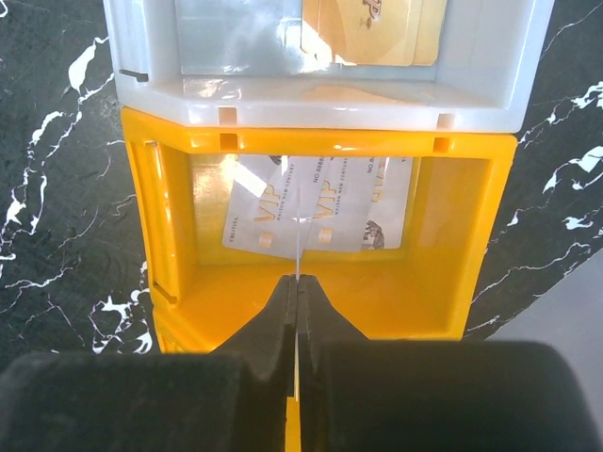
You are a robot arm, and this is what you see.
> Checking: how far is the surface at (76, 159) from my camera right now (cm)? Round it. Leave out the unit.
24
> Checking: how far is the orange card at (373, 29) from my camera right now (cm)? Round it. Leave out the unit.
22
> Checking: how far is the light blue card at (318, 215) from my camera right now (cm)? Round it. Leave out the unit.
26
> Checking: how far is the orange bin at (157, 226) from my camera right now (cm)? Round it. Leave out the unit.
22
